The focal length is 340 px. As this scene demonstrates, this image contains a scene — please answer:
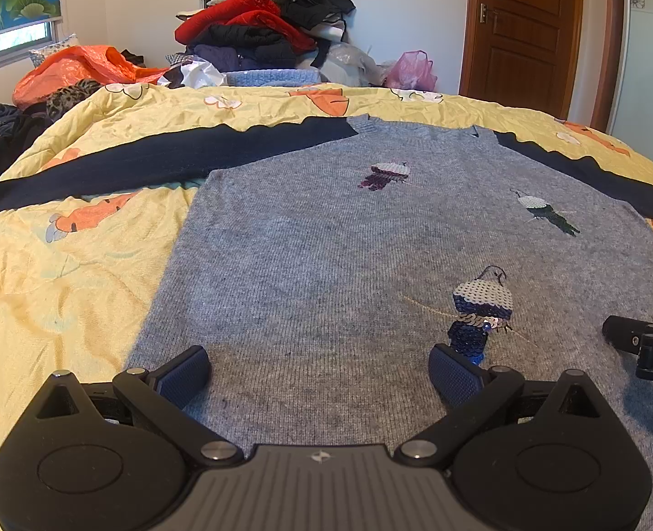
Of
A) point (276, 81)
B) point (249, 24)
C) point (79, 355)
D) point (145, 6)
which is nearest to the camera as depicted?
point (79, 355)

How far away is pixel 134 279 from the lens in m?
0.18

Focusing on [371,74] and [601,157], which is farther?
[371,74]

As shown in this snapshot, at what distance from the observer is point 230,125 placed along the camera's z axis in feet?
1.29

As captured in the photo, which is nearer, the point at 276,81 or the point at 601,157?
the point at 601,157

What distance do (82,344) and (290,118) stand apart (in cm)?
36.8

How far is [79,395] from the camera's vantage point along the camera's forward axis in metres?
0.07

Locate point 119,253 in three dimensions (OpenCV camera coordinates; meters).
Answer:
(-0.137, -0.008, 0.196)

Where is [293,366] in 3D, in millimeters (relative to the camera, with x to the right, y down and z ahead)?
(-13, 41, 137)

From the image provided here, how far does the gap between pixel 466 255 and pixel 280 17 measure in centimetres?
166.6

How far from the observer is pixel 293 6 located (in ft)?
4.48

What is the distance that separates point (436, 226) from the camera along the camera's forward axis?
0.22 metres

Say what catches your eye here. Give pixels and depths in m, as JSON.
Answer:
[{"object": "pink bag", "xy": [411, 71], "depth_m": 1.682}, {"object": "brown wooden door", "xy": [525, 33], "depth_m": 1.598}, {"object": "grey knit sweater", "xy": [324, 247], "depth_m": 0.198}, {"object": "orange bag", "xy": [74, 71], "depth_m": 0.574}]

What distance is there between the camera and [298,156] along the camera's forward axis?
1.015 ft

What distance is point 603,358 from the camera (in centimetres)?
13.1

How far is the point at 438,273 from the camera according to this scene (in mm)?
183

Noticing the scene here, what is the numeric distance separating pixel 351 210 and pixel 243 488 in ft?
0.67

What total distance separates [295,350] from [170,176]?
212 mm
